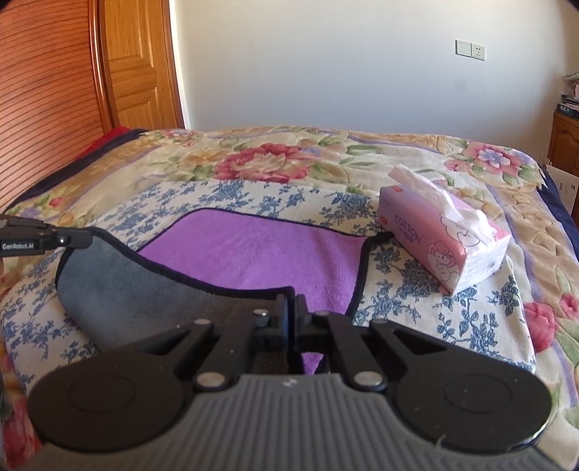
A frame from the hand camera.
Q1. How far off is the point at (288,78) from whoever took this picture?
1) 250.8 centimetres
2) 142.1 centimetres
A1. 2

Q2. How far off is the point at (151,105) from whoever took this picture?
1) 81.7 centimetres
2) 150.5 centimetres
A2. 2

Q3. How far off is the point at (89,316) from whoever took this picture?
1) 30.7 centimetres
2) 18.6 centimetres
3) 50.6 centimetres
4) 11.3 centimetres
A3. 2

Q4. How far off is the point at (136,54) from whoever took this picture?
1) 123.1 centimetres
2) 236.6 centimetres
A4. 1

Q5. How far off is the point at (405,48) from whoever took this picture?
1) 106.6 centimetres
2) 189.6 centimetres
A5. 1

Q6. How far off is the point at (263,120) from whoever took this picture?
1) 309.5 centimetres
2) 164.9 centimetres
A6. 2

